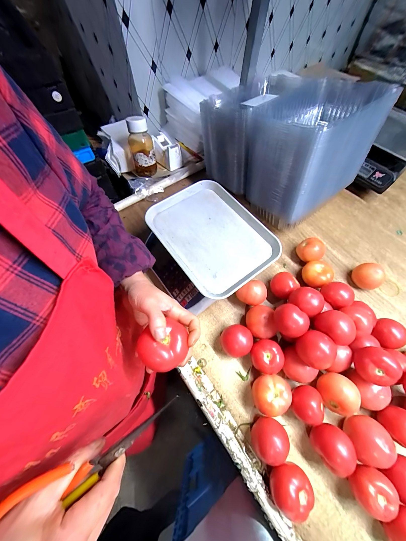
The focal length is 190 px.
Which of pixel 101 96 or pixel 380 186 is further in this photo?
pixel 101 96

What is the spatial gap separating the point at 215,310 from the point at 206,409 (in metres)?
0.201

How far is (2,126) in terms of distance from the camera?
146 mm

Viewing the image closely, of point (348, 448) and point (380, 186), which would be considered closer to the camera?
point (348, 448)

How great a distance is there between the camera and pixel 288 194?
0.436 meters

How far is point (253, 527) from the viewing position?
34.0cm

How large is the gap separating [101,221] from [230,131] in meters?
0.402

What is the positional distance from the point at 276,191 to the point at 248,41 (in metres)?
0.716

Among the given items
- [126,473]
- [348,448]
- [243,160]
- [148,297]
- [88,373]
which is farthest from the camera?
[126,473]

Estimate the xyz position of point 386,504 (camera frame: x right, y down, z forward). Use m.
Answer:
(0.286, 0.364, 0.302)

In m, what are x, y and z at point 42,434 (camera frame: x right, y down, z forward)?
(-0.146, 0.149, 0.176)

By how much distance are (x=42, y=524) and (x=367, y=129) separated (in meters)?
0.717

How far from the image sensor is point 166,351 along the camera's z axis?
24.8 centimetres

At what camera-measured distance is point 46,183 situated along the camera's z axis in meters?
0.187

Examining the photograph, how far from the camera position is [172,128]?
28.64 inches

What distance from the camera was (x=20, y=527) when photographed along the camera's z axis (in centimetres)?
14.7

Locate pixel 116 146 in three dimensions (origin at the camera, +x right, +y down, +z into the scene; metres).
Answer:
(-0.275, -0.395, 0.615)

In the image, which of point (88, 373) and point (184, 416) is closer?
point (88, 373)

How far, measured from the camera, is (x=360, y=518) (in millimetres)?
335

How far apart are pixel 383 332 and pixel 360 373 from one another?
5.31 inches

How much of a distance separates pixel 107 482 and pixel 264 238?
443 millimetres

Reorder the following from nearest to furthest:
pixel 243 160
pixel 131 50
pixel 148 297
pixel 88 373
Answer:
pixel 88 373 < pixel 148 297 < pixel 243 160 < pixel 131 50

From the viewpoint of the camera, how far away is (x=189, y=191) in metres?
0.503
